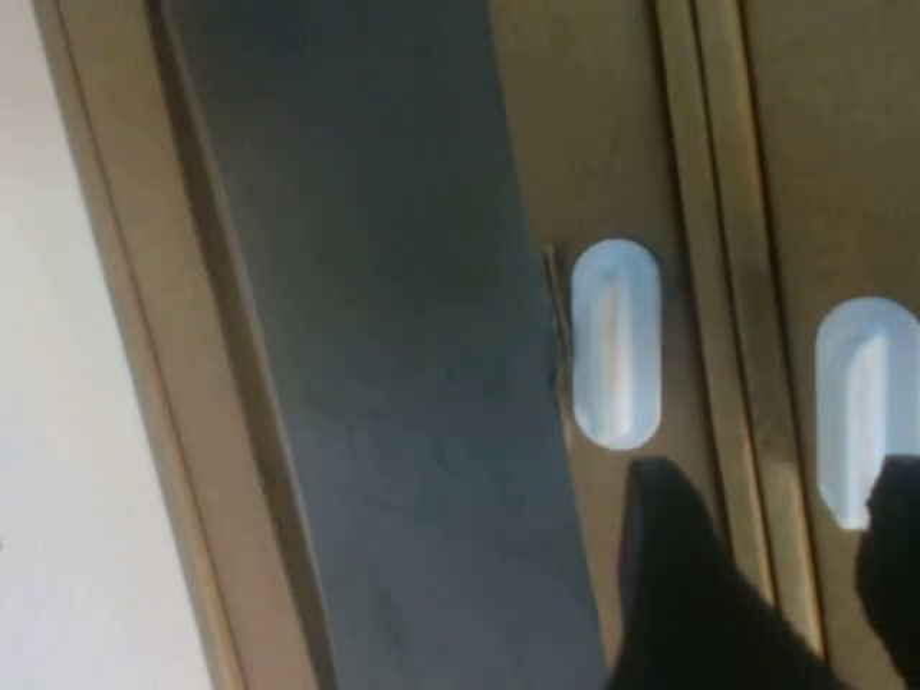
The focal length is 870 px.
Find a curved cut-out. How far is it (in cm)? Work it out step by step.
Pixel: (614, 276)
Edge pixels: (616, 240), (616, 449)
Size in pixels = 449 - 240 = 209 px
True size ≈ 3.7 cm
Depth = focal length * true size / size in pixels = 870 * 3.7 / 209 = 15.4 cm
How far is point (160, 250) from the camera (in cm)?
20.6
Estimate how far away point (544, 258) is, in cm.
15.9
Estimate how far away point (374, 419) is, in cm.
18.8
